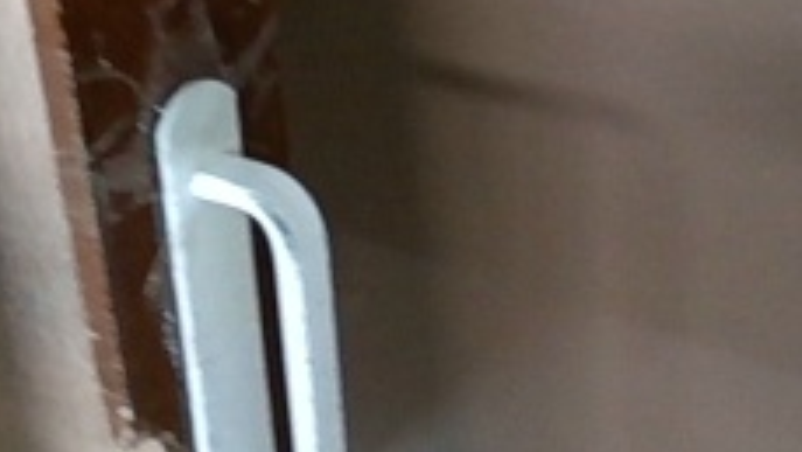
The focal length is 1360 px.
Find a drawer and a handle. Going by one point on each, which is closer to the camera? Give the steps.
Drawer: at (22, 348), depth ≈ 44.4 cm
Handle: at (253, 439), depth ≈ 38.0 cm
Comparison: 38.0 < 44.4
Answer: handle
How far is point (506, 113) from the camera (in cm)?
47.9
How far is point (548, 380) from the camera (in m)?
0.518
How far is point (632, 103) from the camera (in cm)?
44.6
